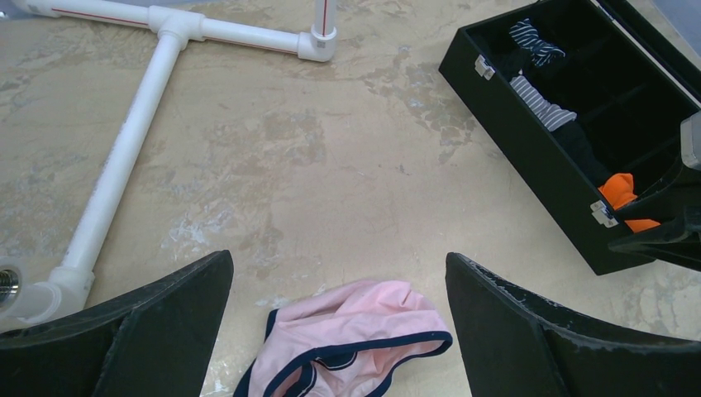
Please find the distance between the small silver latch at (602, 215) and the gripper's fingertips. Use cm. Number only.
37.1
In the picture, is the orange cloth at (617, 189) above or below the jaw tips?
above
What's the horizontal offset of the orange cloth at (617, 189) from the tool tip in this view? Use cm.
31.8 right
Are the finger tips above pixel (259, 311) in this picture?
yes
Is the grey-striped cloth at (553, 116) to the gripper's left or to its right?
right
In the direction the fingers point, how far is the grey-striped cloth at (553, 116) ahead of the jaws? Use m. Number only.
0.299
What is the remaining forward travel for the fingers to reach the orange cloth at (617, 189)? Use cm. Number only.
20.8
